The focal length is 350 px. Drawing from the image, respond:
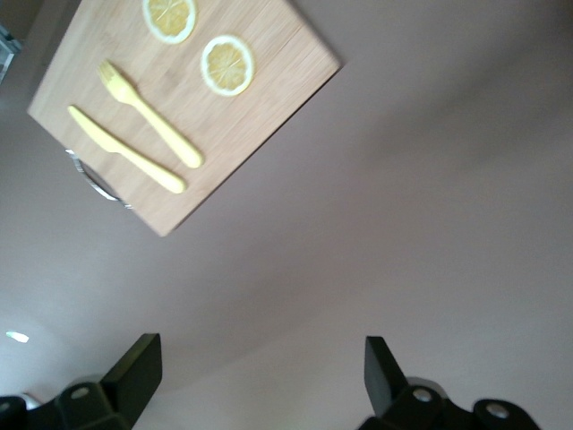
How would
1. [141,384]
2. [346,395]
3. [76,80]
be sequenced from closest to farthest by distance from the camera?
1. [141,384]
2. [76,80]
3. [346,395]

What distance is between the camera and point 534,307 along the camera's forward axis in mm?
436

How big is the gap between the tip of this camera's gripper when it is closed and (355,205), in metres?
0.288

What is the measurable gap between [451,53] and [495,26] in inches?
1.59

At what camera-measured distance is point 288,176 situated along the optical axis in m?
0.429

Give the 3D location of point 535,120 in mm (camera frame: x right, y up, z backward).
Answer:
(246, 96, -342)

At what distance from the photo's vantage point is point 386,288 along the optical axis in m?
0.471

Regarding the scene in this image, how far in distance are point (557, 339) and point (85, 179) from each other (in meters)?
0.678

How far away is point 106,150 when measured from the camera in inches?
17.74

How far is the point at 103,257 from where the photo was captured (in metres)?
0.556

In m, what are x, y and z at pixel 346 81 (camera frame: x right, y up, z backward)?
(0.061, 0.143, -0.364)

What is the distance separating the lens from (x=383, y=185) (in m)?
0.407

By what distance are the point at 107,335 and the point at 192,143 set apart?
44.8 centimetres

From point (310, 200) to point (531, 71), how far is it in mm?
259

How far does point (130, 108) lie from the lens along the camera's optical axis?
42.2 cm

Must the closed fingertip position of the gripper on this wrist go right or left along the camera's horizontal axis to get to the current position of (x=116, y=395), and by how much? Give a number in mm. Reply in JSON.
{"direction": "left", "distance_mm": 46}

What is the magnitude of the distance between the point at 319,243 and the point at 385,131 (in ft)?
0.548

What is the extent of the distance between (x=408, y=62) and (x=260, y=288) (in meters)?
0.355

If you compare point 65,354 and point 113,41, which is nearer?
point 113,41

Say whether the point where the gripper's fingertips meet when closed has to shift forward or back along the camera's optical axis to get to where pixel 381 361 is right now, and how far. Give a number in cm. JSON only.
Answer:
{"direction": "back", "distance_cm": 4.0}

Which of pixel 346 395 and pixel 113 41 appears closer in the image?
pixel 113 41

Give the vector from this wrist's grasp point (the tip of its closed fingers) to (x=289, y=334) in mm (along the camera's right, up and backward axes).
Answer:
(12, -128, -385)

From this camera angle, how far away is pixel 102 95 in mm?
422

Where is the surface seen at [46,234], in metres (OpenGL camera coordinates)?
(-0.395, -0.029, -0.559)

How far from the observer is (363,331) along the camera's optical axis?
51.4 cm

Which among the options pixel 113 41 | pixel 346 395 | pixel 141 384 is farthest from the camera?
pixel 346 395

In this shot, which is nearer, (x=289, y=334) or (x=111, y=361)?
(x=289, y=334)
